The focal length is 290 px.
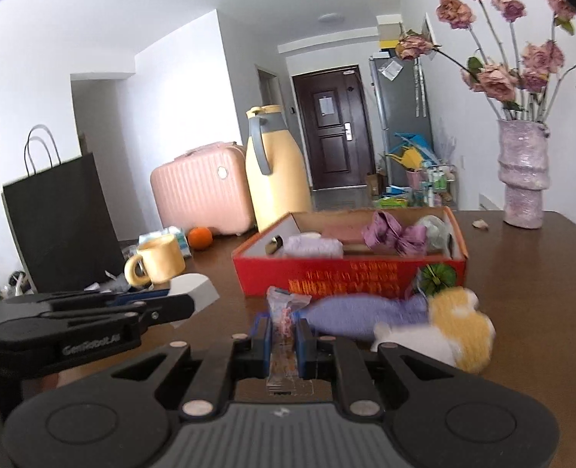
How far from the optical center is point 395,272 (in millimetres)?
331

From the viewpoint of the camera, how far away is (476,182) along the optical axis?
4.646 feet

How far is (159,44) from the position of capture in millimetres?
2720

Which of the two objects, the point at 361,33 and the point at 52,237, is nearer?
the point at 52,237

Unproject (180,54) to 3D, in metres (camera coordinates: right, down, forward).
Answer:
(-1.231, -2.146, 2.689)

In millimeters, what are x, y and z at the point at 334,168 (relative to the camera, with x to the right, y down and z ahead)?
(815, -1161, 4866)

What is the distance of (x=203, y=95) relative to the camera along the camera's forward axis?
2.813m

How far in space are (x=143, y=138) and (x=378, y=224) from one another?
3.699 metres

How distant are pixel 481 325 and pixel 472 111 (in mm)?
1602

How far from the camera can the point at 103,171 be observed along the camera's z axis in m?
3.696

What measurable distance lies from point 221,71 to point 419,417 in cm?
325.9

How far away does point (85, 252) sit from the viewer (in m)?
0.546

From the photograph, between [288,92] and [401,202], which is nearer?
[401,202]

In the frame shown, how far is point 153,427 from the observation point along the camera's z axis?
0.151ft

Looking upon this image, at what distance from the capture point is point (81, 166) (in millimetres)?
536

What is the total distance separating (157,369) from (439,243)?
459 mm

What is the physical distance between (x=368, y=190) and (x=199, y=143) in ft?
8.254

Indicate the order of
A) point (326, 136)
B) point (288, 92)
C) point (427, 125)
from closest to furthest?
point (427, 125), point (288, 92), point (326, 136)

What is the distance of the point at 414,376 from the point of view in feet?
0.225

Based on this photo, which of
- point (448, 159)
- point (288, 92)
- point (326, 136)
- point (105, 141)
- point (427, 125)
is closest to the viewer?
point (448, 159)

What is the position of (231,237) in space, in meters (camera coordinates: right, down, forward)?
(-0.153, 0.009, 0.759)

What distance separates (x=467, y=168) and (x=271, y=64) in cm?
341.5

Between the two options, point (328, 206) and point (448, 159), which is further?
point (328, 206)
